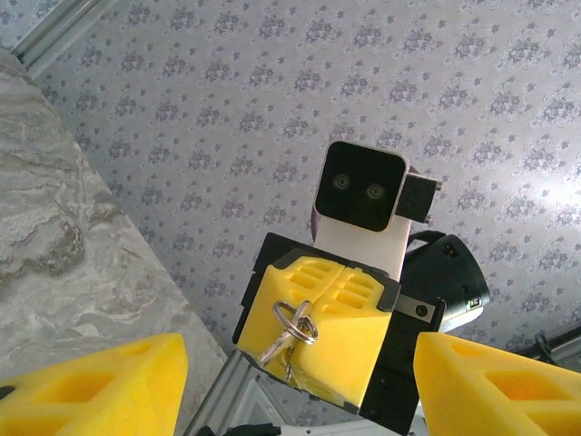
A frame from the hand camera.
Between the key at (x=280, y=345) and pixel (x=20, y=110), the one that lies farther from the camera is pixel (x=20, y=110).
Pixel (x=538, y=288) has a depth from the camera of 664 mm.
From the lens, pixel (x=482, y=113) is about 628 mm away.
